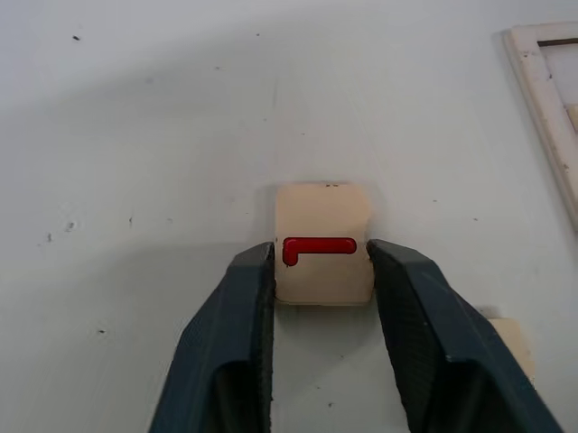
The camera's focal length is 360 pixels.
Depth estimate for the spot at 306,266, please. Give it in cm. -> 9 cm
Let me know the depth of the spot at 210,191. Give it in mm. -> 111 mm
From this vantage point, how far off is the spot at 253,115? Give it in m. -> 0.12 m
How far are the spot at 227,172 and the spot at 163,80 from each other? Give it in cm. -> 4 cm
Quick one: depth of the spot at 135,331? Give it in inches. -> 4 in
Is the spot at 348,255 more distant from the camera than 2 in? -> yep
